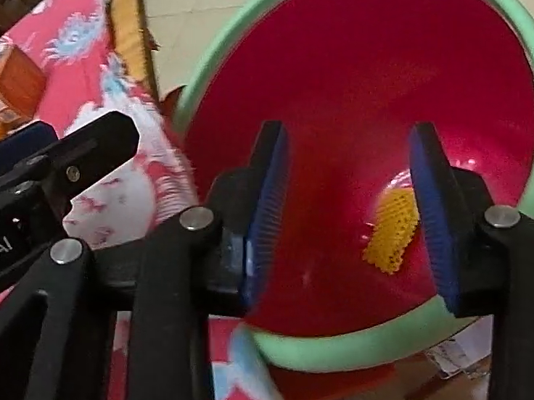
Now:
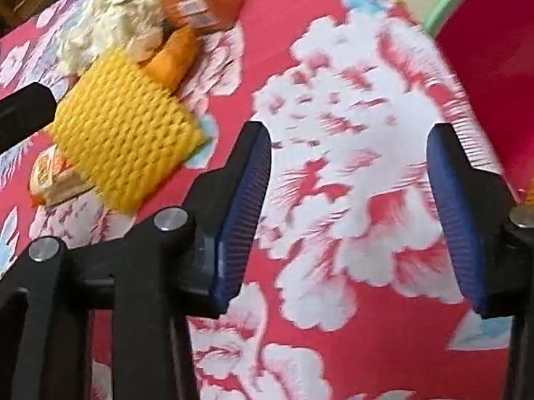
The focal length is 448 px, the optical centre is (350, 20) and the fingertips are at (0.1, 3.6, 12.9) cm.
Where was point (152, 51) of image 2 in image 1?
out of view
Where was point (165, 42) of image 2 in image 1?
out of view
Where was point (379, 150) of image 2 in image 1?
[113, 227]
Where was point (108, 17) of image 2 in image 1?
out of view
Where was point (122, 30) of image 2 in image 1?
out of view
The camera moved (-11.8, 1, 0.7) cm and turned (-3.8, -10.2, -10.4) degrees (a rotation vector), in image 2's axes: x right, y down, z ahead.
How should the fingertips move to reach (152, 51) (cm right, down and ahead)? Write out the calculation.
Same point in image 1: out of view, so can't triangulate
Depth ~ 30.2 cm
Right of the camera ~ -14.4 cm
Down from the camera ~ 2.3 cm
Offset = (right, down, depth) - fingertips = (-14.4, 2.3, 30.2) - (0.1, 3.6, 12.9) = (-14.5, -1.3, 17.3) cm
Between the fingers? no
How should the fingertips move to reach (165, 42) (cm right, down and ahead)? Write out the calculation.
Same point in image 1: out of view, so can't triangulate
Depth ~ 31.8 cm
Right of the camera ~ -14.0 cm
Down from the camera ~ 1.7 cm
Offset = (right, down, depth) - fingertips = (-14.0, 1.7, 31.8) - (0.1, 3.6, 12.9) = (-14.1, -1.9, 18.9) cm
Between the fingers? no
